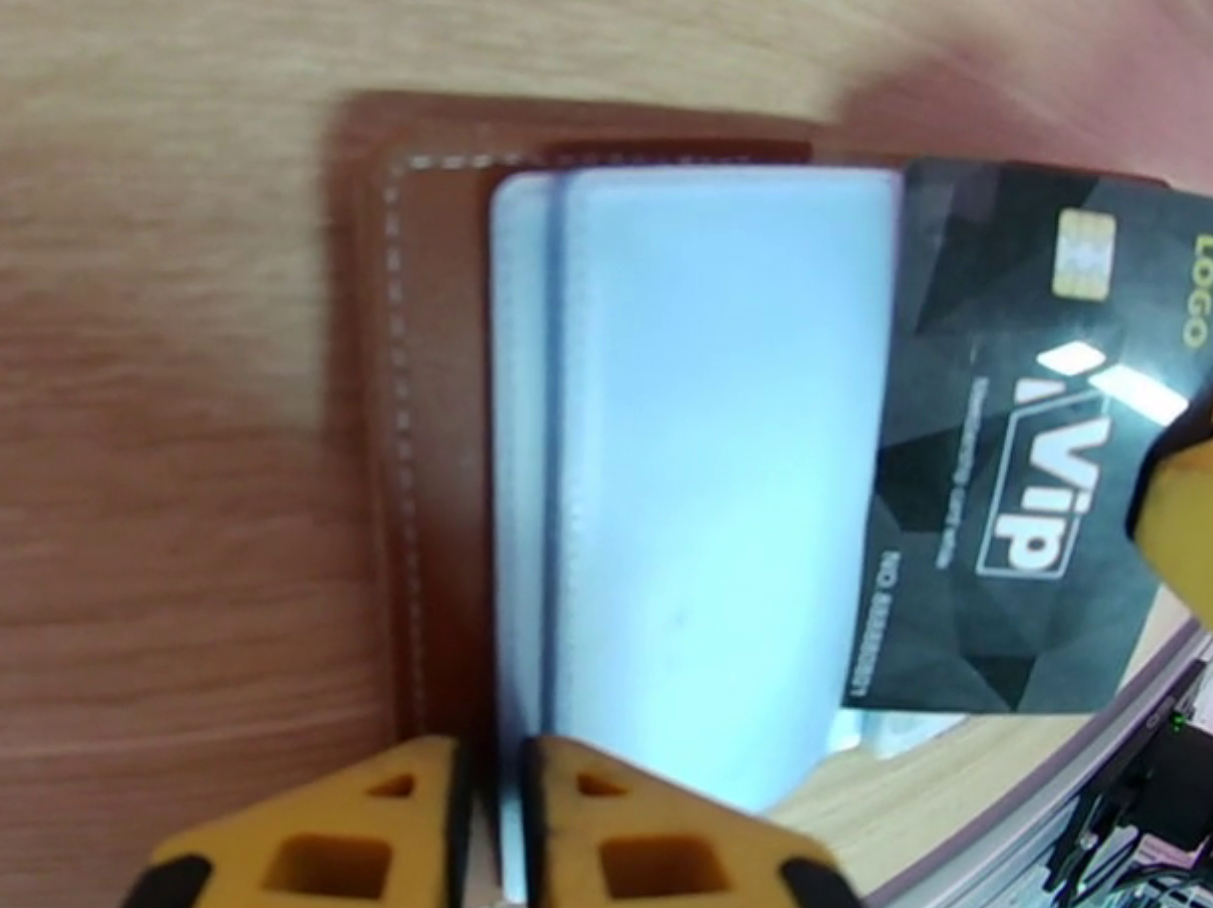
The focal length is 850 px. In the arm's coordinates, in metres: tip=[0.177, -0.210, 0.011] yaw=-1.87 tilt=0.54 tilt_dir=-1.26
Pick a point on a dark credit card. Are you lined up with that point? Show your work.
Dark credit card: pixel (1065, 303)
Going straight down, the gripper lands at: (478, 734)
Gap right in the image ≈ 0.070 m
Gap up in the image ≈ 0.054 m
Image right, in the arm's axes = (cos(yaw), sin(yaw)) = (cos(-1.87), sin(-1.87)) = (-0.295, -0.956)
Image up, in the arm's axes = (-sin(yaw), cos(yaw)) = (0.956, -0.295)
Move = gap right × image right + gap up × image up = 0.070 × (-0.295, -0.956) + 0.054 × (0.956, -0.295) = (0.031, -0.083) m
New position = tip + move = (0.177, -0.210) + (0.031, -0.083) = (0.208, -0.293) m
Length of the move = √(0.031² + (-0.083)²) = 0.089 m
Lined up (within 0.02 m)? 0.089 ≥ 0.02, so no
